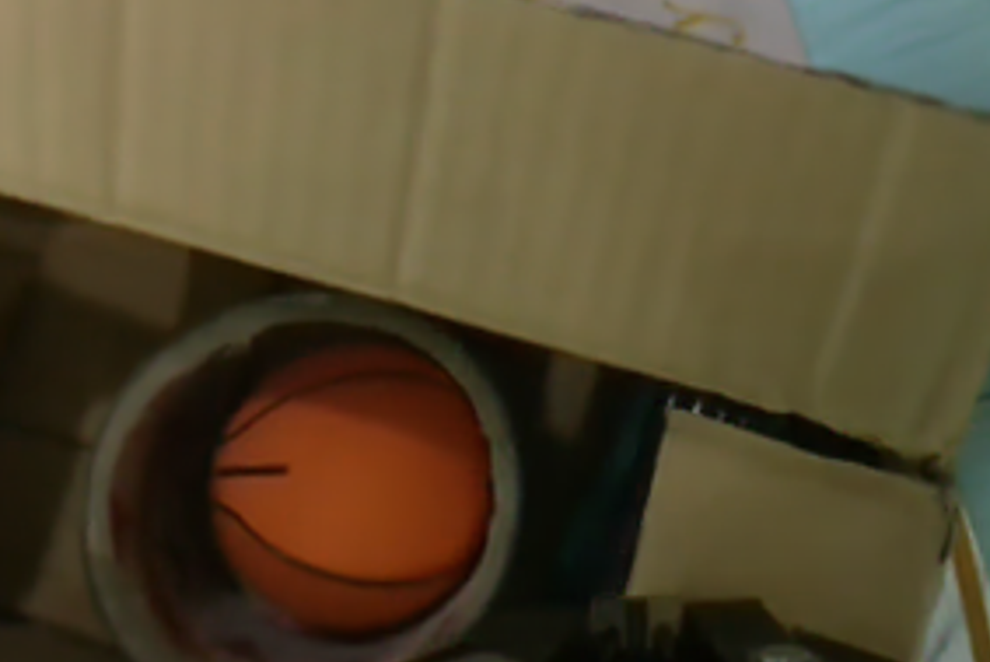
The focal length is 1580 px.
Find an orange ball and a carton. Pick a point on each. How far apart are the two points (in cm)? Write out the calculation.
Orange ball: at (351, 485), depth ~ 32.0 cm
Carton: at (85, 110), depth ~ 23.0 cm
Difference across the image ~ 7.4 cm
Depth difference = 32.0 - 23.0 = 9.0 cm
Distance = sqrt(difference across the image**2 + depth difference**2) = sqrt(7.4**2 + 9.0**2) = 11.7 cm
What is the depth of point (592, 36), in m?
0.212
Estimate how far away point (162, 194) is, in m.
0.234
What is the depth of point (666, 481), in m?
0.234
